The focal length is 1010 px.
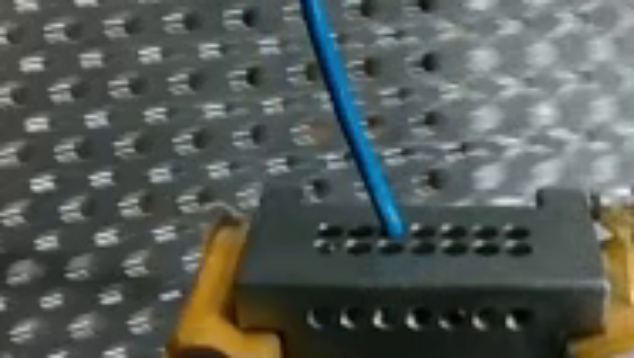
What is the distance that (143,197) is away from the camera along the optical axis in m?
0.353

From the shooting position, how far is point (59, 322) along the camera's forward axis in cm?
35.6

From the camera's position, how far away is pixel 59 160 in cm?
35.4

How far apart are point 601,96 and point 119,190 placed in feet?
0.547

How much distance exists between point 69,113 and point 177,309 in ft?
0.248

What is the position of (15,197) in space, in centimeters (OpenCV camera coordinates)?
(-10.2, 0.6, 35.6)

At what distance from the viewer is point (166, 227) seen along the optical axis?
352mm

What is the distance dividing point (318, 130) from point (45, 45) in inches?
3.77

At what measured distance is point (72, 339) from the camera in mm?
356

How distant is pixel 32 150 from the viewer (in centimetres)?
35.7

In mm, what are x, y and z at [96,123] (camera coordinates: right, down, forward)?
(-74, -19, 353)

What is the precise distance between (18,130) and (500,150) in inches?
6.43

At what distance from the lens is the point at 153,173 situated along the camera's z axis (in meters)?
0.351

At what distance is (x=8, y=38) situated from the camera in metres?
0.356

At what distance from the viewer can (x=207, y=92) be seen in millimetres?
347

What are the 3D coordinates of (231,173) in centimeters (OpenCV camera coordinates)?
(-2.9, -0.2, 34.8)
